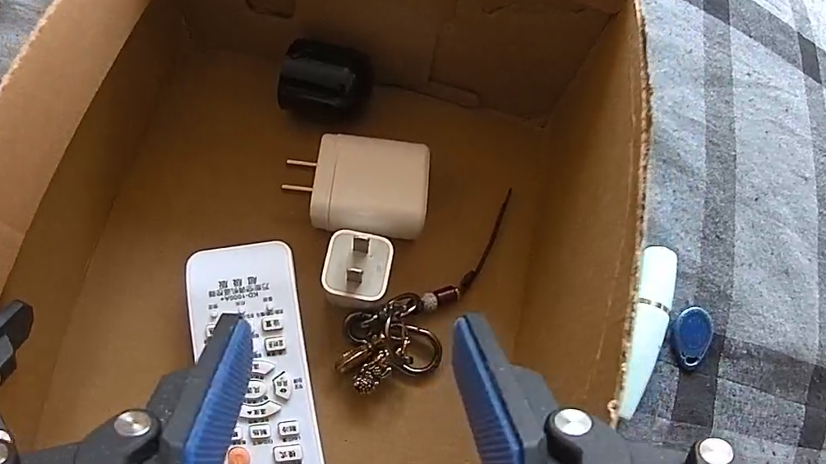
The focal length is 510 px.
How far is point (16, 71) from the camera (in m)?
0.14
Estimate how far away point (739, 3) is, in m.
0.31
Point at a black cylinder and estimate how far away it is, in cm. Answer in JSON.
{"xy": [324, 82], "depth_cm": 23.4}
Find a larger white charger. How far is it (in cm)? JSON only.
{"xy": [373, 185], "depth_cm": 21.8}
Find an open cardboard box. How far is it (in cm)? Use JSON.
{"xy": [53, 135], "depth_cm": 16.6}
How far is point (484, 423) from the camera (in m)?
0.08
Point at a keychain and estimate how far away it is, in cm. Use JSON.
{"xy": [389, 349], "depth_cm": 20.7}
